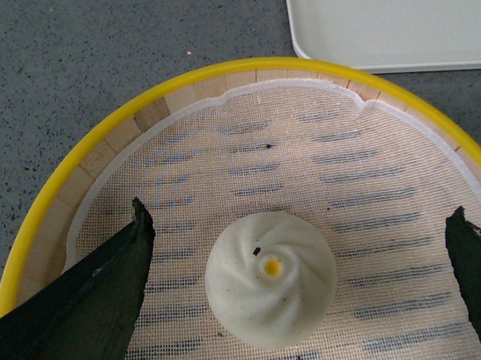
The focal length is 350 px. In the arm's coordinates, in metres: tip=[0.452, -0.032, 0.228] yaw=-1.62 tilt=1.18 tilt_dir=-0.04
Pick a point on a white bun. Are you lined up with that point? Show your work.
White bun: at (269, 280)
Spot straight below the gripper: (287, 277)
Offset right in the picture ≈ -0.007 m
Offset up in the picture ≈ -0.001 m
Picture right, in the arm's axes = (cos(yaw), sin(yaw)) = (cos(-1.62), sin(-1.62)) = (-0.049, -0.999)
Picture up, in the arm's axes = (-sin(yaw), cos(yaw)) = (0.999, -0.049)
Move = offset right * picture right + offset up * picture up = -0.007 * (-0.049, -0.999) + (-0.001) * (0.999, -0.049) = (-0.001, 0.007) m
Target = tip + move = (0.452, -0.032) + (-0.001, 0.007) = (0.451, -0.025) m
Distance to move = sqrt((-0.001)^2 + 0.007^2) = 0.007 m
Lined up (within 0.02 m)? 0.007 < 0.02, so yes
